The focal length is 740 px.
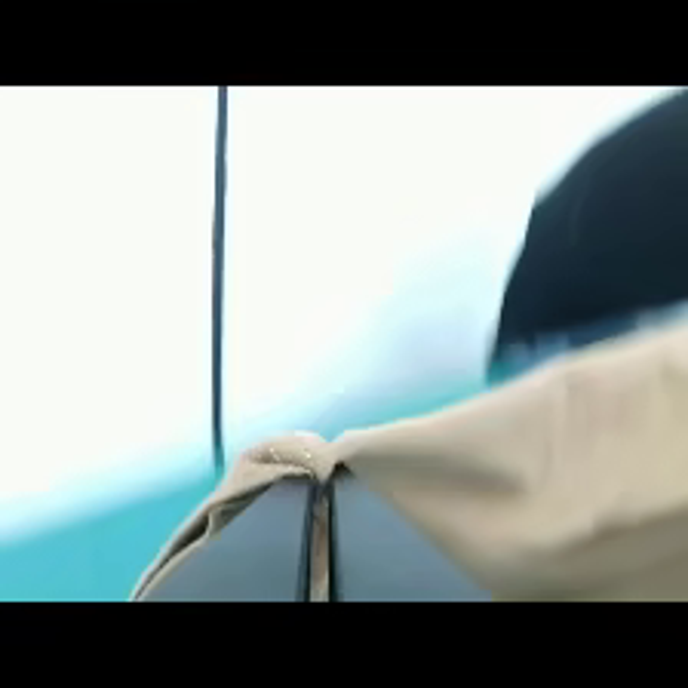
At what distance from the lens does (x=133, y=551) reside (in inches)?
38.42
